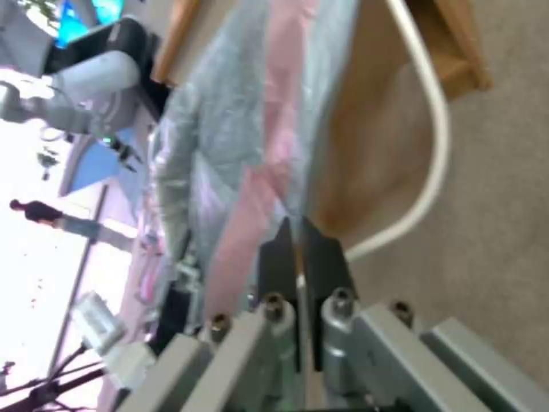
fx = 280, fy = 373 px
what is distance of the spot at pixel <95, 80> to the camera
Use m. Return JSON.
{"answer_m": 1.299}
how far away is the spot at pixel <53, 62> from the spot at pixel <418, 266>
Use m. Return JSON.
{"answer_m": 1.692}
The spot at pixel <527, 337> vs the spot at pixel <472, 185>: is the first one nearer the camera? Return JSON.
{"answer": true}
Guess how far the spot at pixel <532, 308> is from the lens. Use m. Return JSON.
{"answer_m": 0.361}
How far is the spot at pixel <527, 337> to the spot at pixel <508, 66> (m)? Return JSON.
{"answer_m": 0.325}
